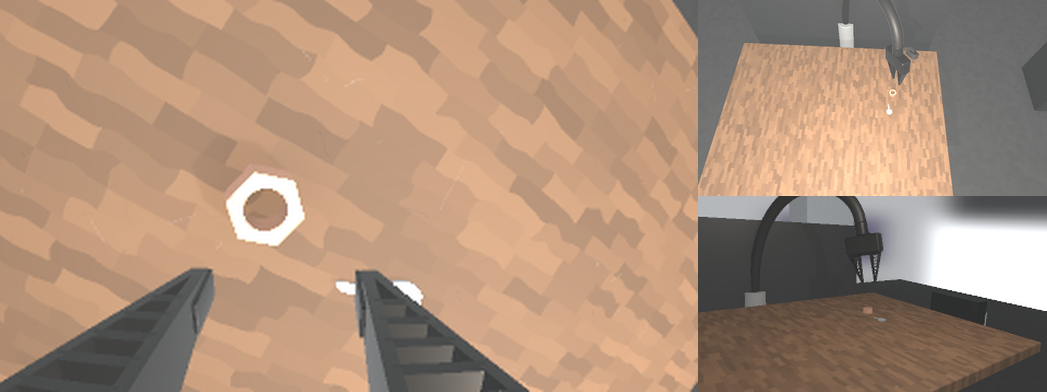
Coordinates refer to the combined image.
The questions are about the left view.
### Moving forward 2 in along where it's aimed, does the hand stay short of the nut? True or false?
true

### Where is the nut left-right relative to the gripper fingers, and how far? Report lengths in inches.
left 0.4 in

